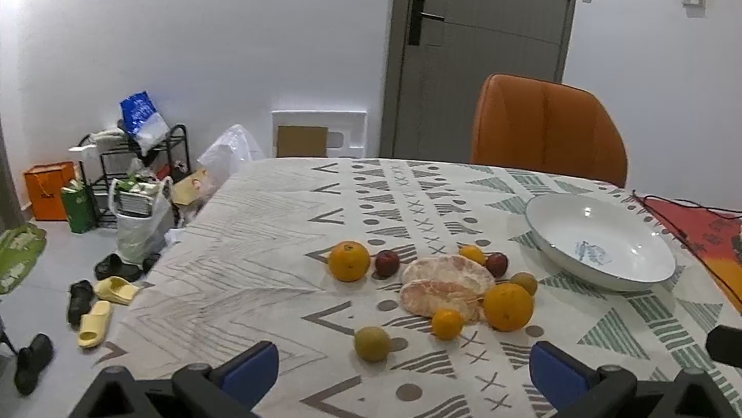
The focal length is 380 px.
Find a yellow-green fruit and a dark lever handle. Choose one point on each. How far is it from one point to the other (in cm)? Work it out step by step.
Yellow-green fruit: at (372, 342), depth ≈ 27.2 cm
Dark lever handle: at (417, 8), depth ≈ 148.6 cm
Difference in the image plane ≈ 118.1 cm
Depth difference = 148.6 - 27.2 = 121.4 cm
Total distance = √(difference in the image plane² + depth difference²) = √(118.1² + 121.4²) = 169.4 cm
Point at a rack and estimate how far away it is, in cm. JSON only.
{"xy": [178, 136], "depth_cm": 158.8}
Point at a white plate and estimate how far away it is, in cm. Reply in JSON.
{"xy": [602, 243], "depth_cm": 46.5}
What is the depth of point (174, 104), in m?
1.561
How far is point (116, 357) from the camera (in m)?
0.230
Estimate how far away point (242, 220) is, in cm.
42.8
